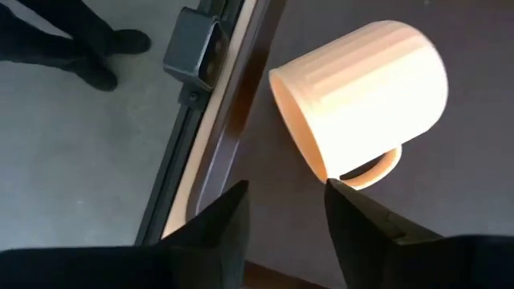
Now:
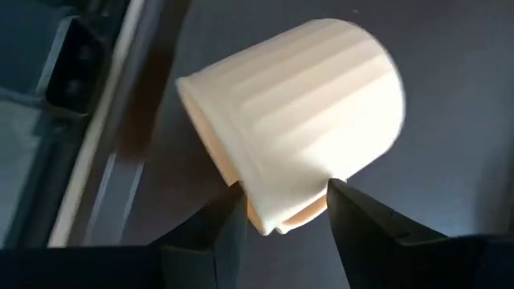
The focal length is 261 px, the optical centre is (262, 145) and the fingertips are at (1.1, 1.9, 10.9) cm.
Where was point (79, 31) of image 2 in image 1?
[217, 31]
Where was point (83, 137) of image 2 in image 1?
[207, 105]
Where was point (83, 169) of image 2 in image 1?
[205, 133]
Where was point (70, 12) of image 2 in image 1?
[215, 19]
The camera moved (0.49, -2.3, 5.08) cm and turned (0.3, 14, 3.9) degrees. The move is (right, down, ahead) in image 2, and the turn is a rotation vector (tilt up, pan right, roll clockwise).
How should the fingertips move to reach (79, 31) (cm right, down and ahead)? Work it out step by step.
Match in image 1: (217, 31)
Lens distortion: small
Without the rotation = (217, 31) rotated by (-0.3, -14, -3.9) degrees = (139, 29)
Parallax in x = 139 - 79 = 60 px
Pixels from centre = 139 - 262 = -123 px
Depth = (focal length * move right - pixels from centre * move ahead) / parallax = (261 * 0.49 - (-123) * 5.08) / 60 = (127.89 - (-624.84)) / 60 = 752.73 / 60 = 12.5 cm
Right of the camera: about -8.9 cm
Down from the camera: about -5.6 cm
From the fingertips = (right, down, depth) - fingertips = (-8.9, -5.6, 12.5) - (1.1, 1.9, 10.9) = (-10.0, -7.5, 1.6) cm
Would closing now pinch that exact spot? no
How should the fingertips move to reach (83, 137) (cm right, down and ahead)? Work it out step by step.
Match in image 1: (207, 105)
Lens distortion: too large to triangulate
Depth: about 14.8 cm
Right of the camera: about -10.3 cm
Down from the camera: about -0.4 cm
From the fingertips = (right, down, depth) - fingertips = (-10.3, -0.4, 14.8) - (1.1, 1.9, 10.9) = (-11.4, -2.3, 3.9) cm
Would closing now pinch that exact spot? no
